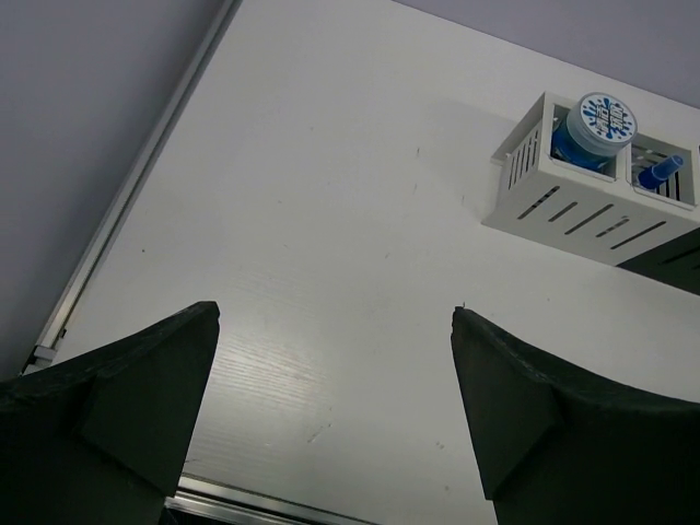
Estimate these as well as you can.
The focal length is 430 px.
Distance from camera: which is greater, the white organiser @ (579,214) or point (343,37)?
point (343,37)
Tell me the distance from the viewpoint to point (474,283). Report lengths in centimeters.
51.0
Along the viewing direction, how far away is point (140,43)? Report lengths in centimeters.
49.4
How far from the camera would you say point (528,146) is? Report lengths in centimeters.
47.7
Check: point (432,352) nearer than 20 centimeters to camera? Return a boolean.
False
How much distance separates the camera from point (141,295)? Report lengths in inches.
17.4
